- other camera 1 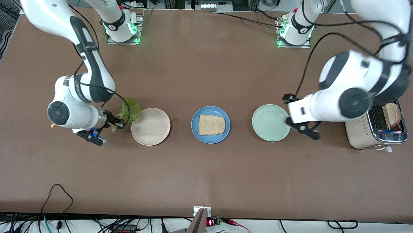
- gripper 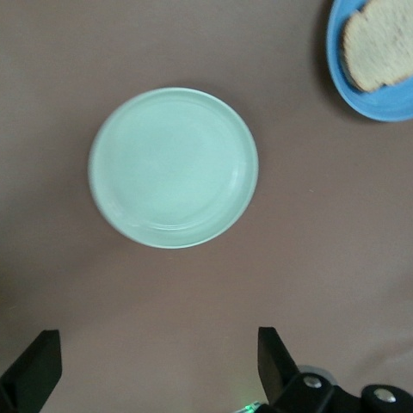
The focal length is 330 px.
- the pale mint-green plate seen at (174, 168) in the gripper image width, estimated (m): 0.21
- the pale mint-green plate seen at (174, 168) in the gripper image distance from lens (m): 0.42
